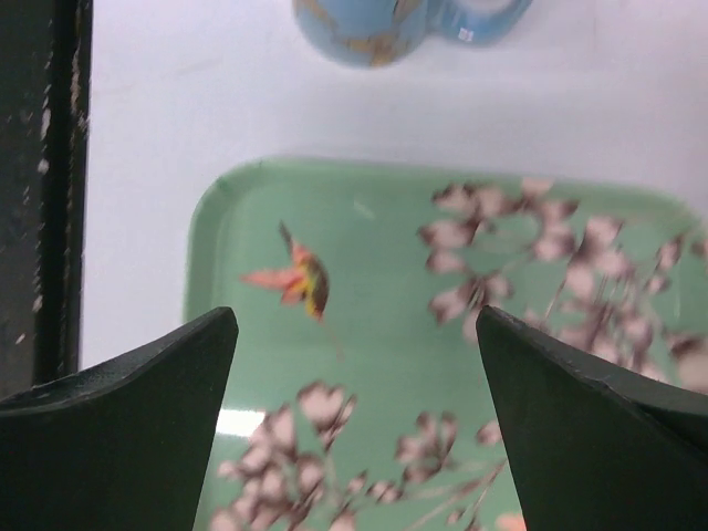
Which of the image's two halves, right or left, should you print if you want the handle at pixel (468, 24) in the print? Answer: Right
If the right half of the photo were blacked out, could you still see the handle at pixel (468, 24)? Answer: No
